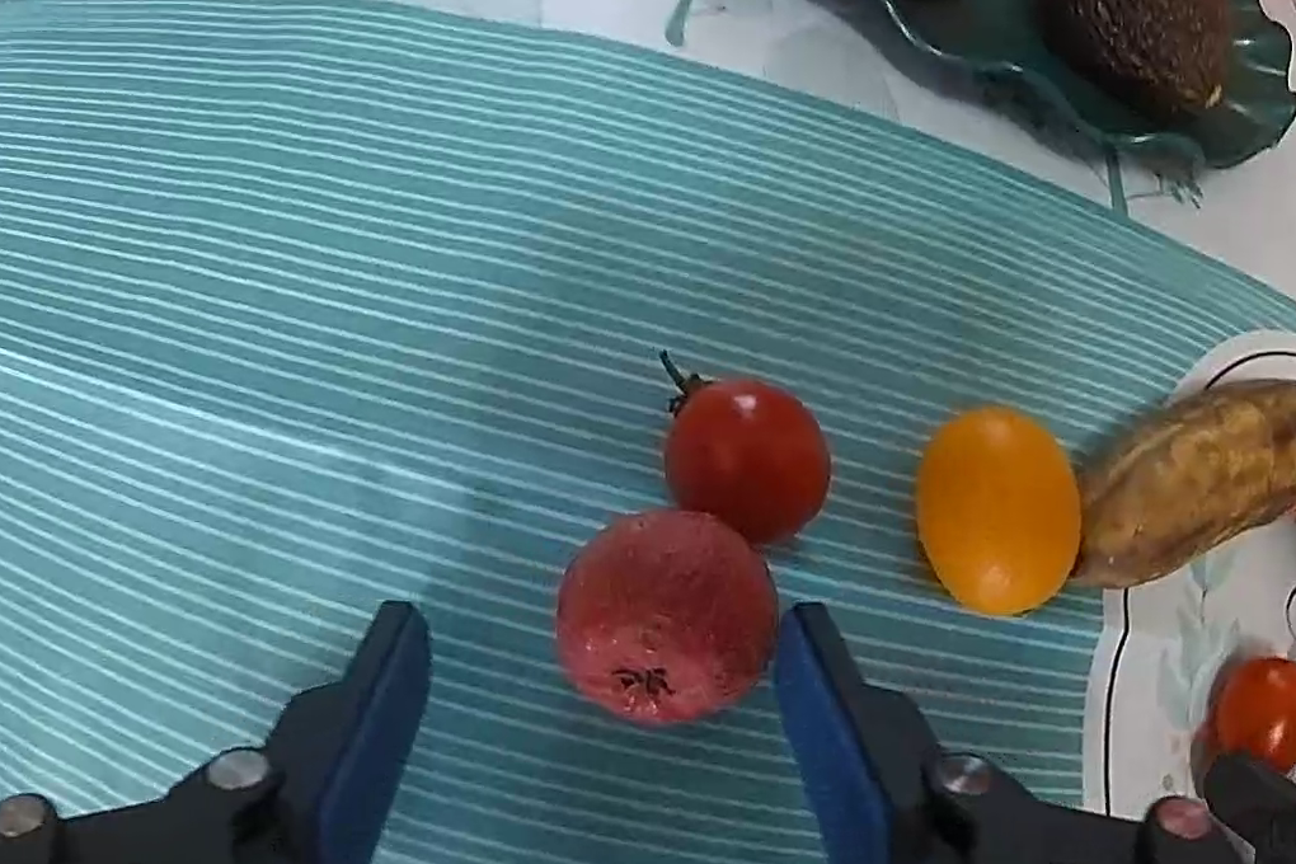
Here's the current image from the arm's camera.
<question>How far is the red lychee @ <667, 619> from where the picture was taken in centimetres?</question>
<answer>Somewhere near 10.5 cm.</answer>
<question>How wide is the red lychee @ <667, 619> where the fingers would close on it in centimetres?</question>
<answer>Just about 3.3 cm.</answer>
